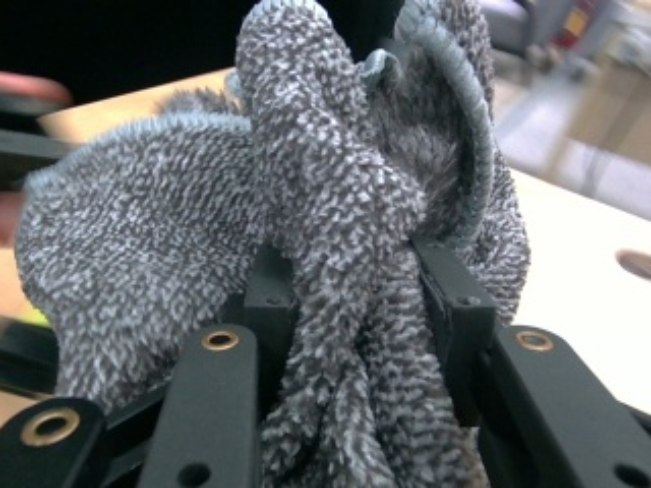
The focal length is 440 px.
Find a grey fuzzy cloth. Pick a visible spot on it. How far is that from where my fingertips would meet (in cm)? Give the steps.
Where the fingertips would meet: pixel (349, 269), depth ~ 11.2 cm
Grey fuzzy cloth: pixel (322, 192), depth ~ 8.2 cm
Ahead = object depth - fingertip depth = 8.2 - 11.2 = -3.0 cm
Right of the fingertips ~ -0.7 cm
Down from the fingertips ~ -1.6 cm
Distance = sqrt(ahead**2 + right**2 + down**2) = sqrt((-3.0)**2 + (-0.7)**2 + (-1.6)**2) = 3.5 cm
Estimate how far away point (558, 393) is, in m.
0.06
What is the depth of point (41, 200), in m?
0.10
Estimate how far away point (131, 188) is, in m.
0.10
